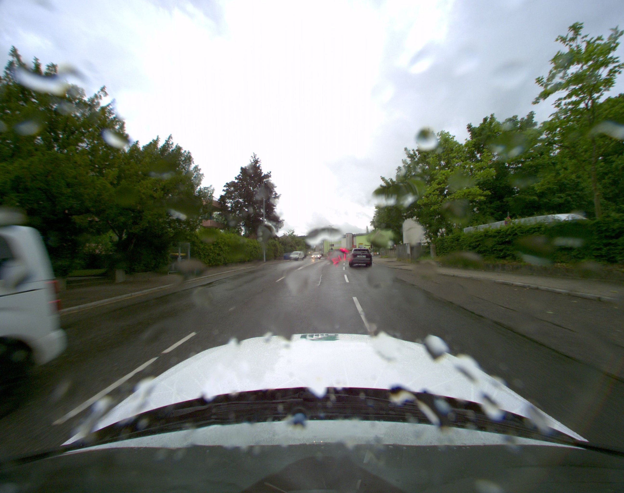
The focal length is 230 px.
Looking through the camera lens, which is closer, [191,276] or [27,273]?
[27,273]

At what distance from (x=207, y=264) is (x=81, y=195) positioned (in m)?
12.2

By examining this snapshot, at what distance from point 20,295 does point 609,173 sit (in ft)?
109

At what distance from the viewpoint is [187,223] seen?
1224 cm

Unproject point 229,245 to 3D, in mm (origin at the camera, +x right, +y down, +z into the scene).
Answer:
(-8569, 31, 22991)

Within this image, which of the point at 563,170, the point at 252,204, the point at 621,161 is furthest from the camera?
the point at 252,204

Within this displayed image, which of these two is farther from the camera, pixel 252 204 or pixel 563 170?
pixel 252 204

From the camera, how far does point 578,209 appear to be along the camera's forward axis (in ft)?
59.6

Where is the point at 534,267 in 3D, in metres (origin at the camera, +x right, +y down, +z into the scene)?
(9.11, 0.92, 9.77)

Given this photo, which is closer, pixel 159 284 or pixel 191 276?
pixel 159 284

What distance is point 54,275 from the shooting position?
272 cm

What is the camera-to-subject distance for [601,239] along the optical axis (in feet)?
25.8

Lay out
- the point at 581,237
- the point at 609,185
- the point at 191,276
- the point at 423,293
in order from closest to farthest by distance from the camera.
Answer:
1. the point at 423,293
2. the point at 581,237
3. the point at 191,276
4. the point at 609,185

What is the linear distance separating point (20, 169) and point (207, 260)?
13493 millimetres

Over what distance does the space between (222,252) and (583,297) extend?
21.8 meters

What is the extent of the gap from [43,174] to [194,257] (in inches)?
450

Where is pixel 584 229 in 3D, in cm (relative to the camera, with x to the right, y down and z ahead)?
(978, -56, 852)

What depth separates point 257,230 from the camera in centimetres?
3243

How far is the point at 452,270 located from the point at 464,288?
17.2 feet

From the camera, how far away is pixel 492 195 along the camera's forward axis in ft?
62.3

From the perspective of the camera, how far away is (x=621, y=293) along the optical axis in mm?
5987

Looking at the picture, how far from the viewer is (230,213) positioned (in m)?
36.3

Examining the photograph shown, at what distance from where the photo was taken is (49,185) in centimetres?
692
